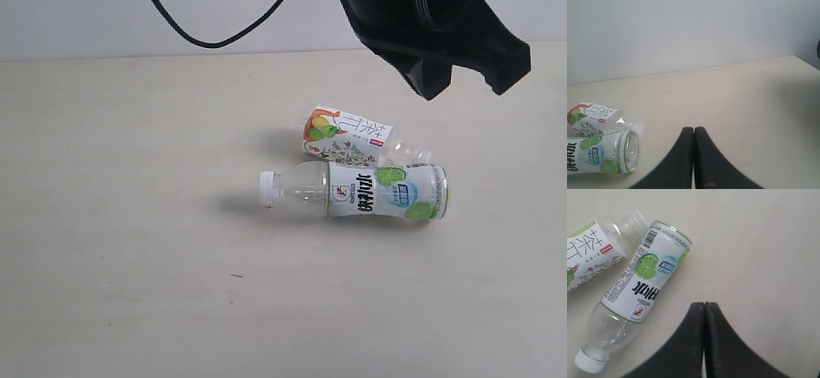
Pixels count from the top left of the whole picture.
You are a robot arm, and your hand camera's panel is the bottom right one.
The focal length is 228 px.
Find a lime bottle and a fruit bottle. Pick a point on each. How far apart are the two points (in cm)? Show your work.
Lime bottle: pixel (649, 278), depth ≈ 31.0 cm
Fruit bottle: pixel (584, 254), depth ≈ 31.2 cm
Gap in the image plane ≈ 9.4 cm
Depth gap = 31.2 − 31.0 = 0.2 cm
Total distance = √(gap in the image plane² + depth gap²) = √(9.4² + 0.2²) = 9.4 cm
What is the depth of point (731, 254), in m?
0.382
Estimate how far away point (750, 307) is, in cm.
37.1
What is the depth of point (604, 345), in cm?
30.5
